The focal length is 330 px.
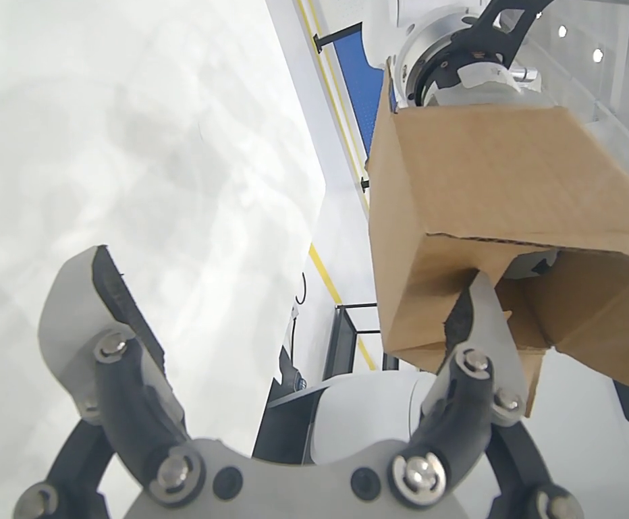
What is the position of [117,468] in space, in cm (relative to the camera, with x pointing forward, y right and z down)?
(22.0, -14.2, 15.1)

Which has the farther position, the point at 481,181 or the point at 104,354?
the point at 481,181

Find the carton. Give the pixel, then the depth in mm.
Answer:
[496, 183], 111 mm

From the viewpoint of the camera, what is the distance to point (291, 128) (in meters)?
0.59

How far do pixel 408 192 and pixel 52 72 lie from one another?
252mm

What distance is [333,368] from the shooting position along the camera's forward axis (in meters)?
2.12

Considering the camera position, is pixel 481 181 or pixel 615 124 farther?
pixel 615 124

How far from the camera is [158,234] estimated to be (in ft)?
0.93

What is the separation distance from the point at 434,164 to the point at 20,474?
26.7cm

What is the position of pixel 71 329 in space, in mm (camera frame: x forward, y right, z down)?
(80, -63, 18)

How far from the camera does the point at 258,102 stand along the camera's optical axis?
48.0 centimetres

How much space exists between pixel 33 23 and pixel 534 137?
300 mm

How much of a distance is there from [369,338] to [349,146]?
1912 mm

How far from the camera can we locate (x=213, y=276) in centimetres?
34.9

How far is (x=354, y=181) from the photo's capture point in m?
3.41

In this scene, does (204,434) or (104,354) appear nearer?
(104,354)

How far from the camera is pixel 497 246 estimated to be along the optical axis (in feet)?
0.34

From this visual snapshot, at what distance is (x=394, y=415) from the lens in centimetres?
49.9
